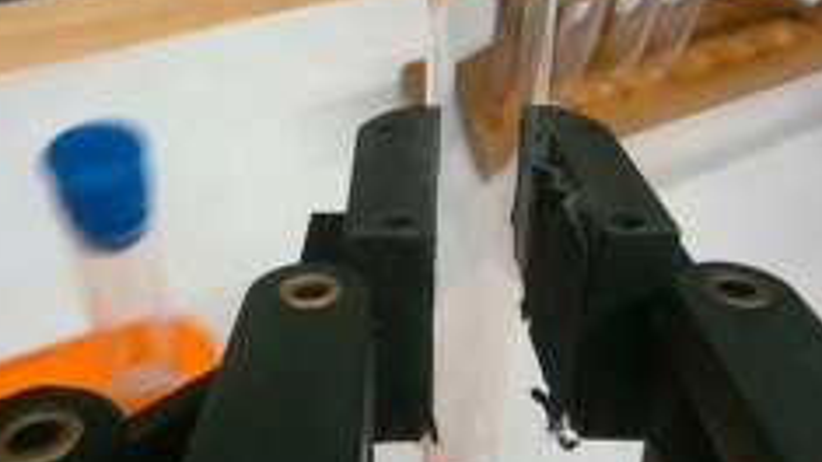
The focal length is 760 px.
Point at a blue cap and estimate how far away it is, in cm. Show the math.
Location: (92, 155)
Opposite edges: (97, 124), (97, 246)
Span in the image = 246 - 124 = 122 px
True span ≈ 2.1 cm
Distance from the camera = focal length × true span / span in the image = 760 × 2.1 / 122 = 13.1 cm
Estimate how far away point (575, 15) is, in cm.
28.9
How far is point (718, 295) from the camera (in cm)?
6.4
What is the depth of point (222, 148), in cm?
30.3
